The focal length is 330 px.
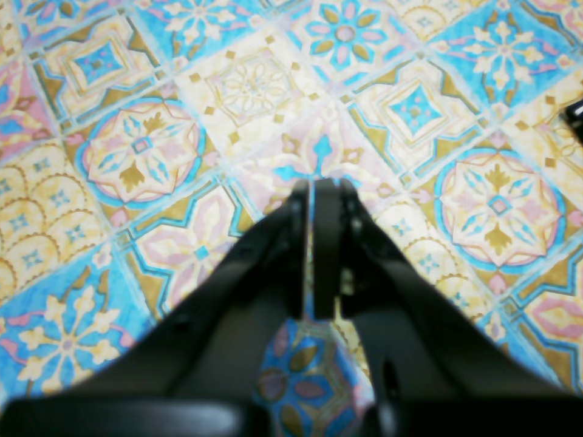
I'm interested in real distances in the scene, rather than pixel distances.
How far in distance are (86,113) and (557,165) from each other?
0.335m

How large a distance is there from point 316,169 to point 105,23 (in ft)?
0.703

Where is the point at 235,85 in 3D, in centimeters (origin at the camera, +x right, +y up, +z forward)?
(-4.0, 9.9, 25.1)

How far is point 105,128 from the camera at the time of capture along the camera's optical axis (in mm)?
248

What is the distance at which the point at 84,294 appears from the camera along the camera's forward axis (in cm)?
21.3

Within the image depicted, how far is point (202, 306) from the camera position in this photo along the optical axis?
69 mm

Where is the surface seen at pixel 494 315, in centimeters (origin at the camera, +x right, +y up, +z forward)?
(12.1, -5.8, 18.4)

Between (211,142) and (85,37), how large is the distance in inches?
5.71

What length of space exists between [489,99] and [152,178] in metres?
0.244

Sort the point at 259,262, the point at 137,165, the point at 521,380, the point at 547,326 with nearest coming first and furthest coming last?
the point at 521,380 → the point at 259,262 → the point at 547,326 → the point at 137,165

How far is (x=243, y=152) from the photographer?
0.233 metres

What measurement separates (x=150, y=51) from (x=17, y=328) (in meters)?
0.210

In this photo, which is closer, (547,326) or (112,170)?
(547,326)

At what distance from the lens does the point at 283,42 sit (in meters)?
0.261

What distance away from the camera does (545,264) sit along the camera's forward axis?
190mm

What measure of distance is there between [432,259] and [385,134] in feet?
0.302

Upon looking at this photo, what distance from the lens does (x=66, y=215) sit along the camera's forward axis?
22.9 cm

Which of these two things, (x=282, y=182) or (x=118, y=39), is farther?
(x=118, y=39)

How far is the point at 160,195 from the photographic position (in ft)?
0.749

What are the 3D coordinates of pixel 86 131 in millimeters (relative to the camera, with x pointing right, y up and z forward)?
(-144, 62, 249)

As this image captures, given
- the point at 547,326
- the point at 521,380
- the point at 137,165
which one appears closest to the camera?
the point at 521,380

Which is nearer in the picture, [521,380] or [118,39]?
[521,380]

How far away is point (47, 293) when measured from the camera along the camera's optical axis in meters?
0.215
